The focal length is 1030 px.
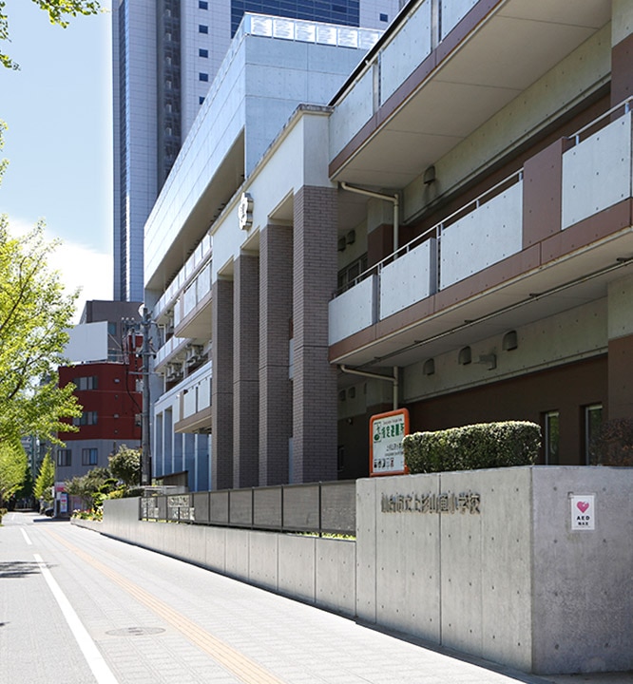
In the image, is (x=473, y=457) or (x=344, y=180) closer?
(x=473, y=457)

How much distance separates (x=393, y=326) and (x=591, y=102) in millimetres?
5593

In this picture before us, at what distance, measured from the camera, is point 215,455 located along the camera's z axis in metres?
31.3

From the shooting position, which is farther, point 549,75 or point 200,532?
point 200,532

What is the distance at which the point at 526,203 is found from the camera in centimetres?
1439

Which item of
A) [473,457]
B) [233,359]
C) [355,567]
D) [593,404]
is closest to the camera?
[473,457]

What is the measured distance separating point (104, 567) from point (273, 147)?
35.3 ft

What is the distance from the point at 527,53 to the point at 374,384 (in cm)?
1071

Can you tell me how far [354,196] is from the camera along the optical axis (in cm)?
2408

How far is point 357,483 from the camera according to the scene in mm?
13438

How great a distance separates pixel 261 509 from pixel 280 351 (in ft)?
26.4

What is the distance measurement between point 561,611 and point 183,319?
104ft

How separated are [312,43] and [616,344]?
2059 centimetres

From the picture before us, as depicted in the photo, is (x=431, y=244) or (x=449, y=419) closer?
(x=431, y=244)

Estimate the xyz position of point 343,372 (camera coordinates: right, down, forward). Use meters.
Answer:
(0.63, 0.72, 24.02)

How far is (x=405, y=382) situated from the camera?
79.5 feet

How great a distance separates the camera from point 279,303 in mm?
25984

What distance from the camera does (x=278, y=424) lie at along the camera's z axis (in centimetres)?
2573

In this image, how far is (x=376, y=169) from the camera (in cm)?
2239

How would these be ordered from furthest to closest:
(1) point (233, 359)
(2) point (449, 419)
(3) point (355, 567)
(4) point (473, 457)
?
(1) point (233, 359) > (2) point (449, 419) > (3) point (355, 567) > (4) point (473, 457)

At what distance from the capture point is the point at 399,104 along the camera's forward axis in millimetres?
18703

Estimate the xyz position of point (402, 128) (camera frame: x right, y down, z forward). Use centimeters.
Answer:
(168, -416, 2000)

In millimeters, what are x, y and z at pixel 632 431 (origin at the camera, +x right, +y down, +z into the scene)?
(3455, 982, 11211)
